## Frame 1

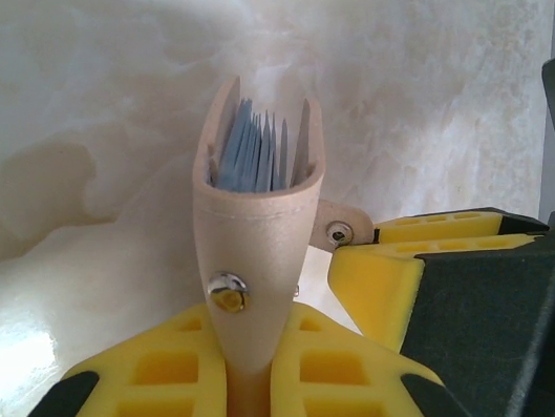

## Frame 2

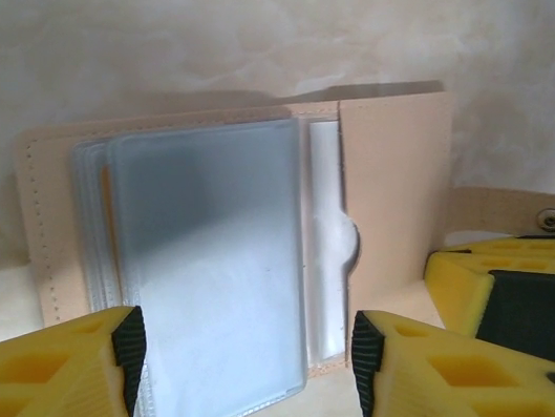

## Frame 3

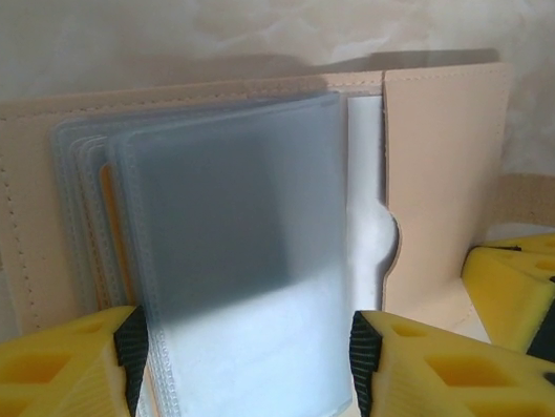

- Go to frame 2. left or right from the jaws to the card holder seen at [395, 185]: Right
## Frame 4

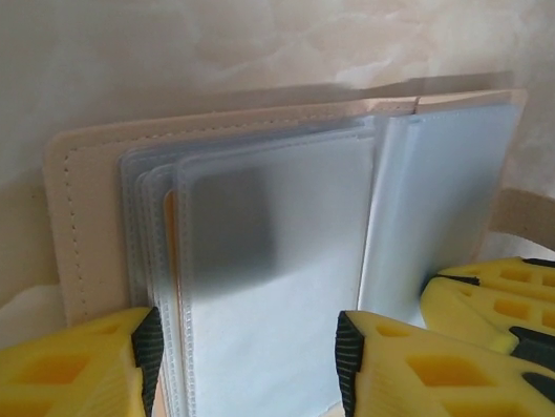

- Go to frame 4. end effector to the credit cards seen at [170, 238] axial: 1 cm
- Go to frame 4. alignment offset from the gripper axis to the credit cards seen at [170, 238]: Left by 2 cm, then up by 2 cm
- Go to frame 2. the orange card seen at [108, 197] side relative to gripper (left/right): Left
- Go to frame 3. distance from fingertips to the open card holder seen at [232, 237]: 2 cm
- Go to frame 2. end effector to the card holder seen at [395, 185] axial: 8 cm
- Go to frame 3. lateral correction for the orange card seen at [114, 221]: Left
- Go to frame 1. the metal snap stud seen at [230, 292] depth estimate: 6 cm
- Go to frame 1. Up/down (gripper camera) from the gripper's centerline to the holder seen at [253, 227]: Up
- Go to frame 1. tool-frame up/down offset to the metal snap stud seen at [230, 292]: Up by 3 cm
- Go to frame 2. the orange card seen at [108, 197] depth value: 12 cm
